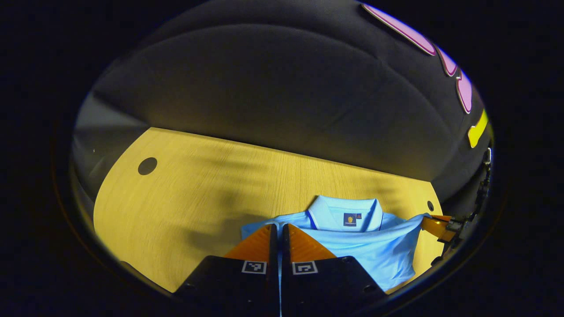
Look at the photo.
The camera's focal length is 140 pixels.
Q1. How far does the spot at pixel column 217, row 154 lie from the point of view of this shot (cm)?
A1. 27.7

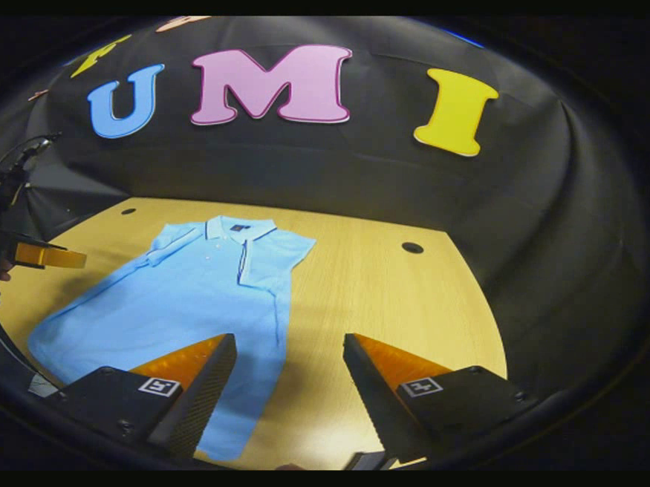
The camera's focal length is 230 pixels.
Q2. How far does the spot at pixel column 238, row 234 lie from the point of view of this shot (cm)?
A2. 51.9

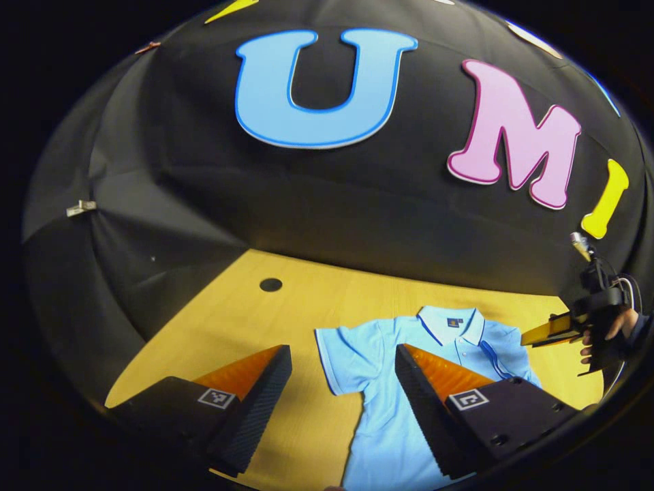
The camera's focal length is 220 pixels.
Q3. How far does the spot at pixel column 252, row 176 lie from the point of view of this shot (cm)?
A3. 41.0

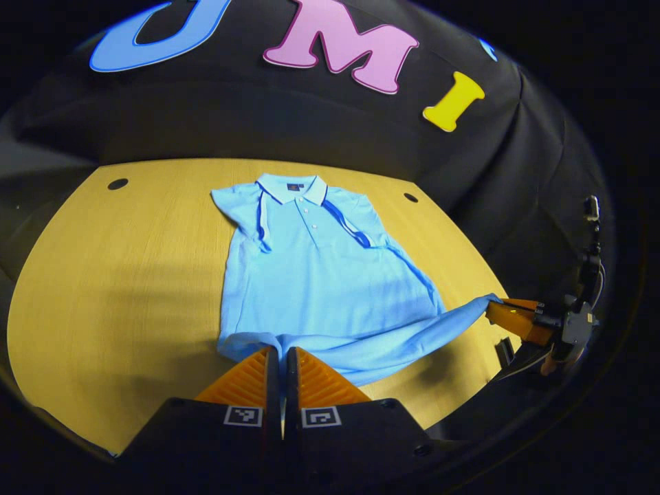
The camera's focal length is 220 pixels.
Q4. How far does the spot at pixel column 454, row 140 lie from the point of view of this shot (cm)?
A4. 64.9

